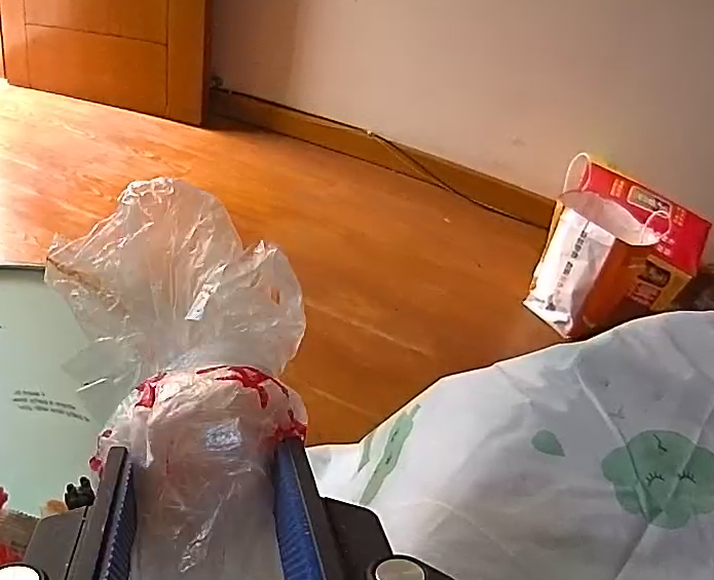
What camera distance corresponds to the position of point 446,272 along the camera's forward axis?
4.656 ft

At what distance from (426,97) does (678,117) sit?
26.44 inches

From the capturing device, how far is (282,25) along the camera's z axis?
1636mm

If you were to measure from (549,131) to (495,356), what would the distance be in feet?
2.163

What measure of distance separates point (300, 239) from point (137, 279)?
127.6cm

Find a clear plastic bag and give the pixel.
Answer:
[196, 349]

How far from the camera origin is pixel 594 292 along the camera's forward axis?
4.142 ft

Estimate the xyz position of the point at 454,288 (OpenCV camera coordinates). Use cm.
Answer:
(21.5, -0.3, 138.0)

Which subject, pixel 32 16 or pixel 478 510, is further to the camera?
pixel 32 16

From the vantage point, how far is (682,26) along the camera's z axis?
1282 mm

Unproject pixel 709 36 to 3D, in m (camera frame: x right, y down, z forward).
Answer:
(0.883, -0.585, 1.266)

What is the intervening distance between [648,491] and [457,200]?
4.962ft

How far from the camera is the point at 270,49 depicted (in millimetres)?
1687

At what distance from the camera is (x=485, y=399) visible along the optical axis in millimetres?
254

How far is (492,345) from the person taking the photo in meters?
1.257

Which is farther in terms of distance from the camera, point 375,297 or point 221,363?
point 375,297

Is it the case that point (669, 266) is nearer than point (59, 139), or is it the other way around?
point (669, 266)

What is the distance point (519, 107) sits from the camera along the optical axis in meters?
1.556
